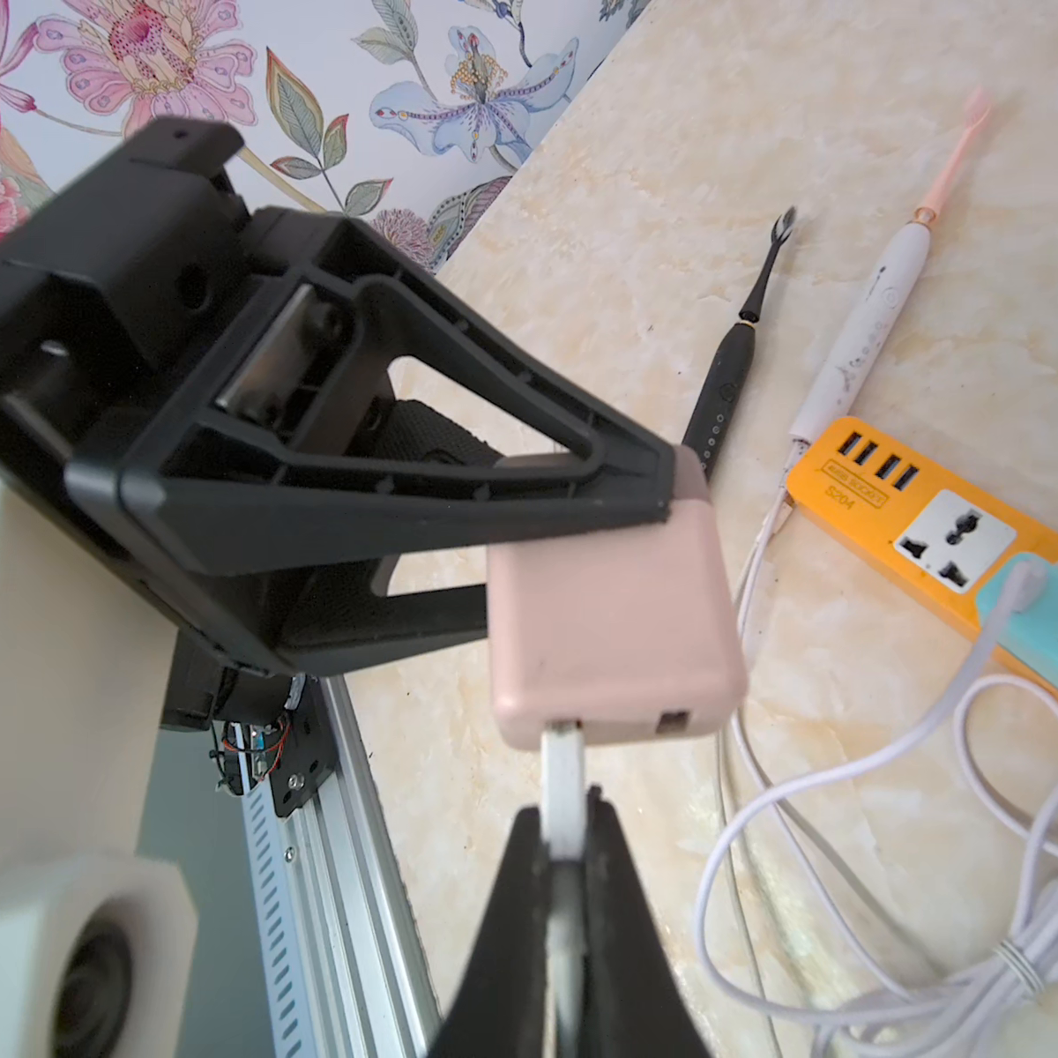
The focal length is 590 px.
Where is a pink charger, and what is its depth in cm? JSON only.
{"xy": [613, 644], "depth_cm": 9.3}
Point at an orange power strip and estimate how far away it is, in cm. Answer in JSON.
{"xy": [872, 490], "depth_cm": 28.2}
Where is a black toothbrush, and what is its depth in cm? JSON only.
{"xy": [731, 365], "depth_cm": 36.3}
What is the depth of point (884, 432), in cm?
31.7
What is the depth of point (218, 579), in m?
0.105
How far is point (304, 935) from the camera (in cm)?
42.9
